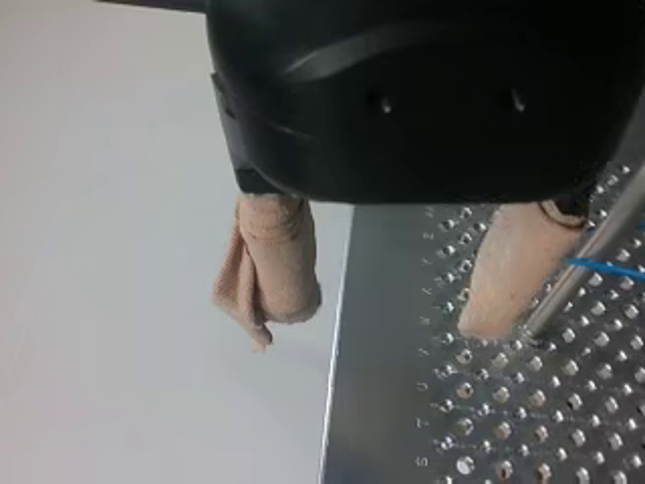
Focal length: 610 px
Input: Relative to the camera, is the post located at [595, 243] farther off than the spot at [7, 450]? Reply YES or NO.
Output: NO.
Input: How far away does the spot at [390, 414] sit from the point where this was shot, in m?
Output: 0.325
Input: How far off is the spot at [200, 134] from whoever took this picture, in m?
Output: 0.438
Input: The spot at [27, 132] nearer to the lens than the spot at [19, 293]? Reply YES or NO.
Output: NO.
